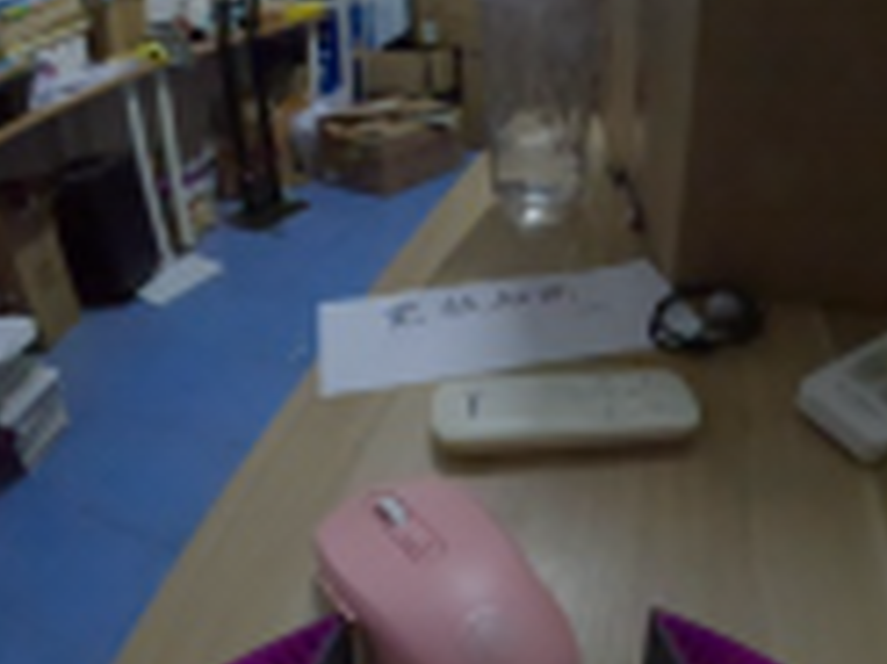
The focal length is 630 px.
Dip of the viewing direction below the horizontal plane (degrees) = 33
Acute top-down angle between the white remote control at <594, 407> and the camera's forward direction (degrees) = 87
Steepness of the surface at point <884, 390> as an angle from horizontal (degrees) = 2
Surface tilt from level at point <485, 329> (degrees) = 0
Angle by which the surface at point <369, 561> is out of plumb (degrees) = 78
